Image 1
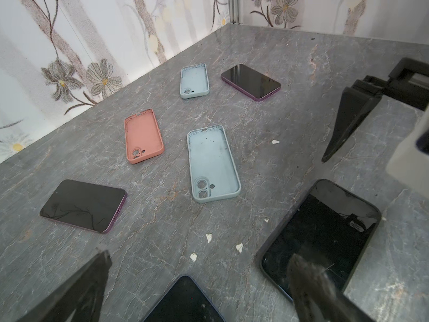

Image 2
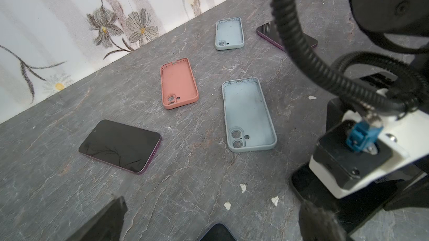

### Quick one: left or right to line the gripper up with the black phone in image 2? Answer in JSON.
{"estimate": "left"}

